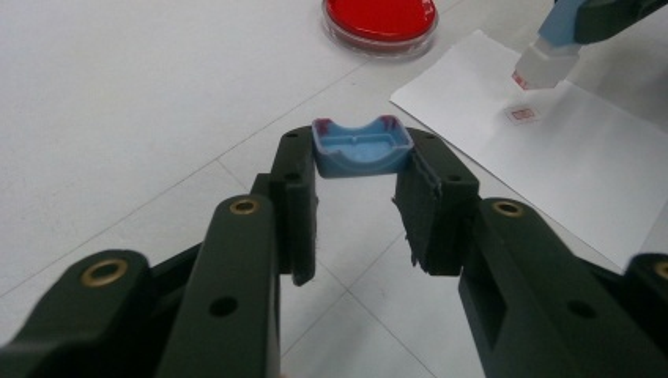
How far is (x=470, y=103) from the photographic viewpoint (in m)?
0.205

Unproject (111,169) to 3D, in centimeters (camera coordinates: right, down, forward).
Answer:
(-10.6, -0.9, 16.2)

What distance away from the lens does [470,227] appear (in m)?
0.081

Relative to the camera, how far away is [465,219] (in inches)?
3.29

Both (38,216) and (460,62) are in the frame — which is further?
(460,62)

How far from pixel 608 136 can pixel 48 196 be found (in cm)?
29.7

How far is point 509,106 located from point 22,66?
285 millimetres

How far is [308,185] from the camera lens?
80mm

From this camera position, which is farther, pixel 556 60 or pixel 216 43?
pixel 216 43

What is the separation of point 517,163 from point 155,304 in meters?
0.183

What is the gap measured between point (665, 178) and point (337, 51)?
0.201 meters

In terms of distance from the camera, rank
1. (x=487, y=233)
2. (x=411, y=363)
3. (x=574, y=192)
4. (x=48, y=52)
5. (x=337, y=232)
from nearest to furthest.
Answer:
1. (x=487, y=233)
2. (x=411, y=363)
3. (x=337, y=232)
4. (x=574, y=192)
5. (x=48, y=52)

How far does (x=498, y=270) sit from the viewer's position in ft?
0.217

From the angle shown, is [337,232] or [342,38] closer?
[337,232]

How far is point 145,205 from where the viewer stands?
0.503 feet

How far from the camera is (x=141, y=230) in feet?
0.482

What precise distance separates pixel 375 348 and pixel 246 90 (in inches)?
5.96

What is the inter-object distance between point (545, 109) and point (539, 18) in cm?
10.4

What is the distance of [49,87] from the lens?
187mm

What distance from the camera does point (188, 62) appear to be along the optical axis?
207 millimetres

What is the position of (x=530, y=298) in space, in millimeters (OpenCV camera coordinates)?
(32, 18, 55)

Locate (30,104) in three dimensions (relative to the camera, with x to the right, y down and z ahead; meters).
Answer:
(-0.160, -0.044, 0.179)

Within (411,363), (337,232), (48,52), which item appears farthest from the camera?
(48,52)
